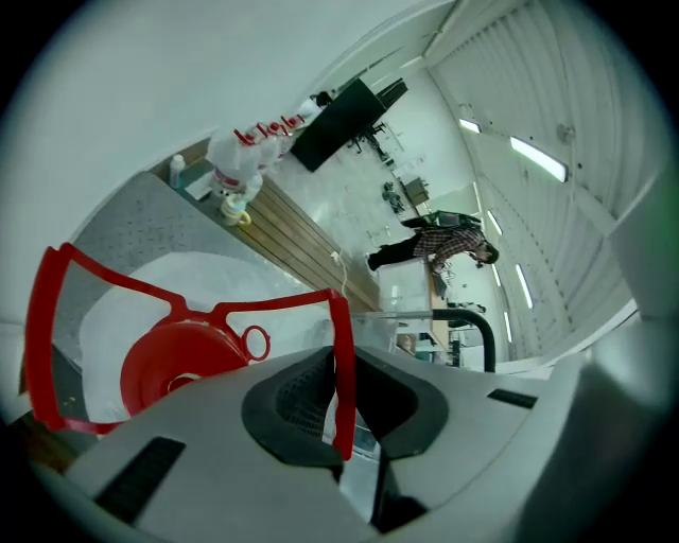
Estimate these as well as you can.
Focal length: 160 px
Query: quick check: the point at [342, 204] or the point at [262, 143] closer to cam?
Result: The point at [262, 143]
Query: distance the point at [314, 212] and the point at [444, 213]
Result: 1.34 meters
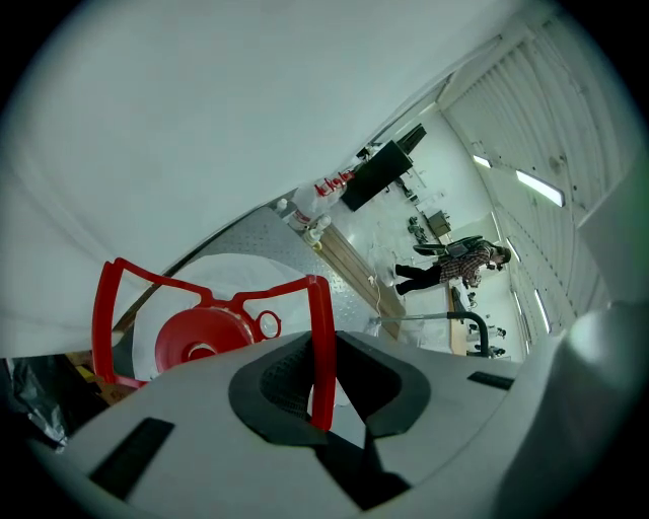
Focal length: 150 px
Query: quick check: the point at [343, 228] or the point at [214, 220] closer to cam?
Result: The point at [214, 220]
Query: distance the point at [368, 175] and the point at [308, 132]
Result: 1.50 meters
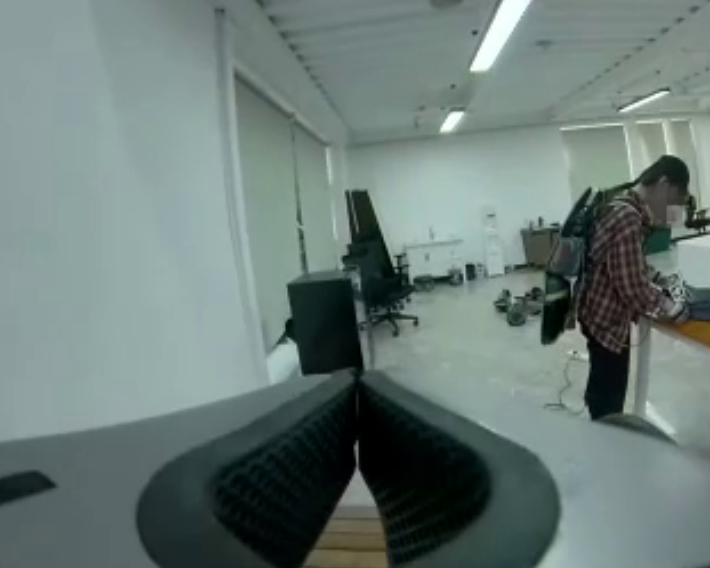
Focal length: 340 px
Query: quick check: the point at [460, 343] or the point at [359, 507] closer to cam?
Result: The point at [359, 507]
Query: distance the point at [263, 331] and the point at [218, 206]
Result: 1.22 meters
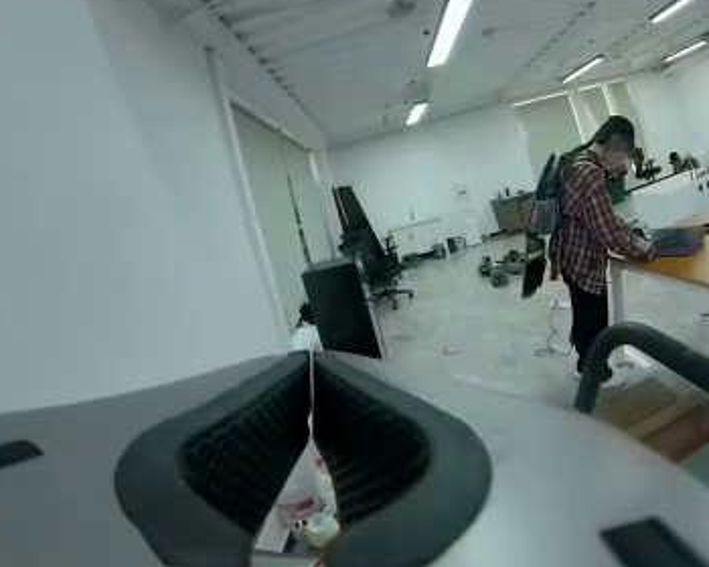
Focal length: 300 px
Query: quick check: the point at [432, 201] or the point at [335, 21] closer to cam?
Result: The point at [335, 21]
Query: distance the point at [351, 136] and the point at [493, 369]
Result: 3.78 meters
